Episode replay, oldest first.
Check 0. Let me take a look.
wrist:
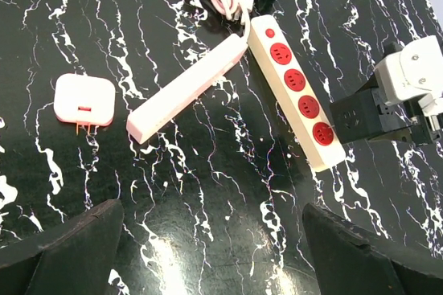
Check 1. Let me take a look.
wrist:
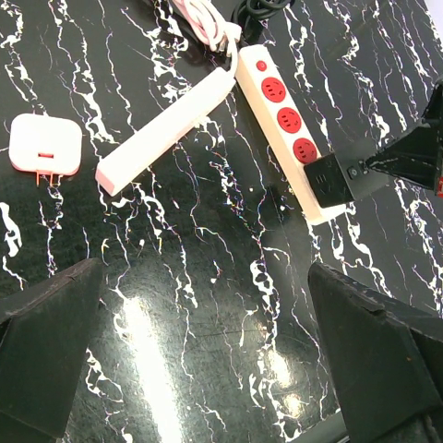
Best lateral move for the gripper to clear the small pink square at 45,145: right.
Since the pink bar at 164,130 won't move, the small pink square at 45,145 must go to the right in the image to meet it.
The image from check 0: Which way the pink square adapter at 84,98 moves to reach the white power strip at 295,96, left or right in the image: right.
